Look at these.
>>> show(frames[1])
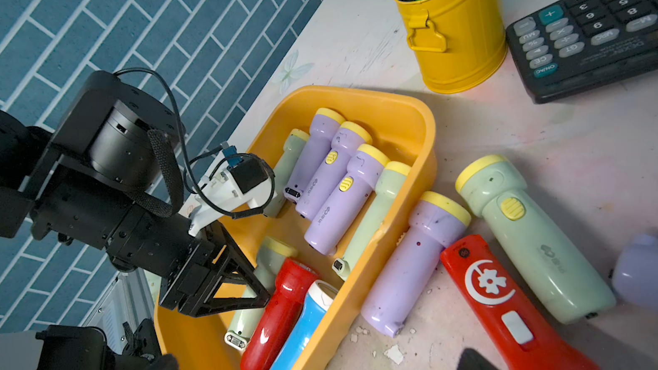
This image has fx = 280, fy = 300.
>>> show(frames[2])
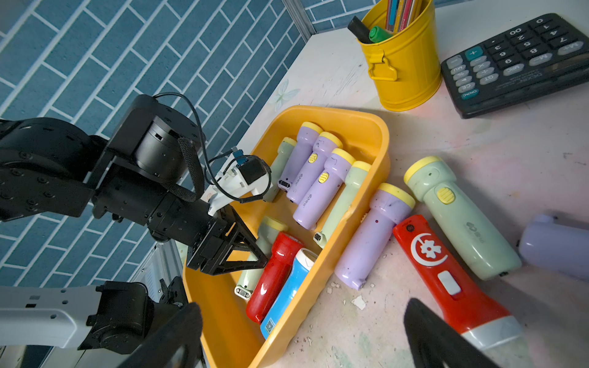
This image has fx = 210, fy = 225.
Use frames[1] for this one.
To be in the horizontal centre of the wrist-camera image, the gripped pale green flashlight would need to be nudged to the left.
